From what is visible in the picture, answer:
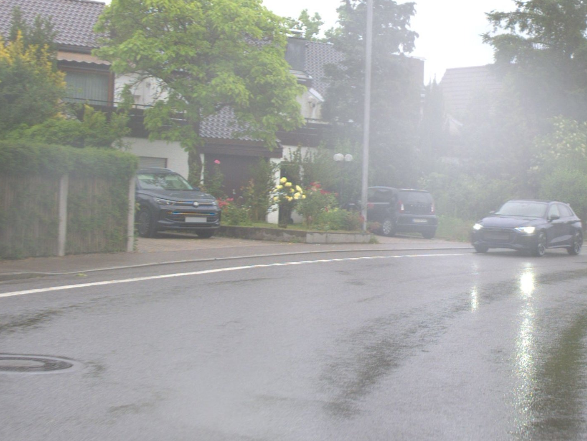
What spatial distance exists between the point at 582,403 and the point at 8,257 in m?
14.6

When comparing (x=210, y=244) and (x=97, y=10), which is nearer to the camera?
(x=210, y=244)

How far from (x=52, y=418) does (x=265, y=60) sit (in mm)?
30023

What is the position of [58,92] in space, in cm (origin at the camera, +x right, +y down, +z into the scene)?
(-492, -266, 3007)

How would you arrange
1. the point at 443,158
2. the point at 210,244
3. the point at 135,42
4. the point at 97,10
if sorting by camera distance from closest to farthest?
the point at 210,244 < the point at 135,42 < the point at 97,10 < the point at 443,158

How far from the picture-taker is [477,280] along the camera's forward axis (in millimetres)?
23912

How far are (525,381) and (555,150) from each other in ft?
140

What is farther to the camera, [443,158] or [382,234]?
[443,158]

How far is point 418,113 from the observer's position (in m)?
49.9

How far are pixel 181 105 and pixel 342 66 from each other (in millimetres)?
13795

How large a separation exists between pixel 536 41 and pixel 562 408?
49.3 meters

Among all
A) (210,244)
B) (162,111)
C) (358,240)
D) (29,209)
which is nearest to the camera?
(29,209)

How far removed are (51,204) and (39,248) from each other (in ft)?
2.66

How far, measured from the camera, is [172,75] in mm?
40041

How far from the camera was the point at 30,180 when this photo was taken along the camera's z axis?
2405 cm

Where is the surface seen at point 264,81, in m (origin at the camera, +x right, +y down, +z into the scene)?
(-0.77, -3.68, 38.14)

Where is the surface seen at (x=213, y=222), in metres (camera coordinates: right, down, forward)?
(-1.90, 0.06, 33.92)

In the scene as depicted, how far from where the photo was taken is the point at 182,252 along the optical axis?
27.0m

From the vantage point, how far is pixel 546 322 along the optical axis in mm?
16914

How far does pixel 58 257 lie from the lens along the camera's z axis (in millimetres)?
24127

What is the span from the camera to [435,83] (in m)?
61.2

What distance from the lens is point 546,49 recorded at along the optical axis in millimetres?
56441

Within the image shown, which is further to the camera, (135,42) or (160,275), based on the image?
(135,42)
